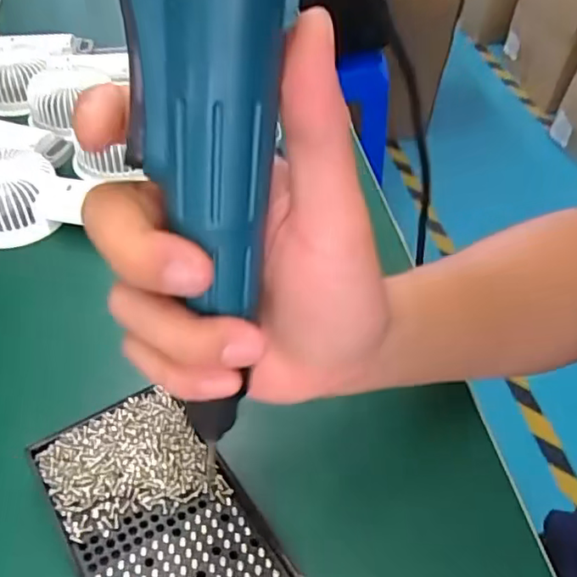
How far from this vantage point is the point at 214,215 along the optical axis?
169 mm

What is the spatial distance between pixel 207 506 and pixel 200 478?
1.4 cm

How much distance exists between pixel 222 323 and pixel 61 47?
1.756ft

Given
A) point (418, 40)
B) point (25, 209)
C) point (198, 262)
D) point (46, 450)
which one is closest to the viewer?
point (198, 262)

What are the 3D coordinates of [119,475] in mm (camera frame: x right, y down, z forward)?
(-89, 98, 280)

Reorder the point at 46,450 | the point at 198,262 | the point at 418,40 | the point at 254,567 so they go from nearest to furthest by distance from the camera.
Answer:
the point at 198,262 → the point at 254,567 → the point at 46,450 → the point at 418,40

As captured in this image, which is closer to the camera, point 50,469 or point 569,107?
point 50,469

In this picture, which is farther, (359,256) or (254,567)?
(254,567)

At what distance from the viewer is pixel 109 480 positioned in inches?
10.95

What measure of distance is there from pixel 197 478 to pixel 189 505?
1.4 centimetres

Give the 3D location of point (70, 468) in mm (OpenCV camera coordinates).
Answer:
(-115, 95, 280)

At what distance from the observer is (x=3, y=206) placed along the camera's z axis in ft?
1.364

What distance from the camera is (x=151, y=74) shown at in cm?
15.3

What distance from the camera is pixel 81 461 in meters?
0.283

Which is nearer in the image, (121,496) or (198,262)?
(198,262)

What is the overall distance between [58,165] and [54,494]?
0.297 metres

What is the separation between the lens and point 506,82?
2.192m

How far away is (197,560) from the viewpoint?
25.7cm

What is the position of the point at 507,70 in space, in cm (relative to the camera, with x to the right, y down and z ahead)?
(76.2, -76.3, 221.4)

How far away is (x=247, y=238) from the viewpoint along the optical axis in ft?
0.574

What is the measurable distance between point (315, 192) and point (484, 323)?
166 mm

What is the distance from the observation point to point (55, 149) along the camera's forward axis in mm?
477

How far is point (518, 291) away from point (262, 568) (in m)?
0.194
